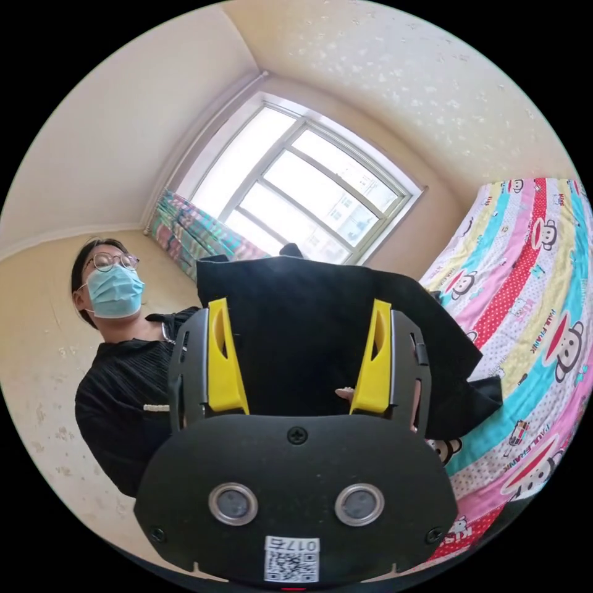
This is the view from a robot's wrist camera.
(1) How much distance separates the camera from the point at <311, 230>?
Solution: 2161 millimetres
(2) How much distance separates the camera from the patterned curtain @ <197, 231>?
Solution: 1881 millimetres
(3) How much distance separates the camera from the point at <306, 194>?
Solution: 2022 millimetres
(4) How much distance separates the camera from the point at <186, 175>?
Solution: 1789 millimetres
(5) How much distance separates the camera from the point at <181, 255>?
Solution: 2083 millimetres
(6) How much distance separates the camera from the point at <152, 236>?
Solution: 2046 millimetres
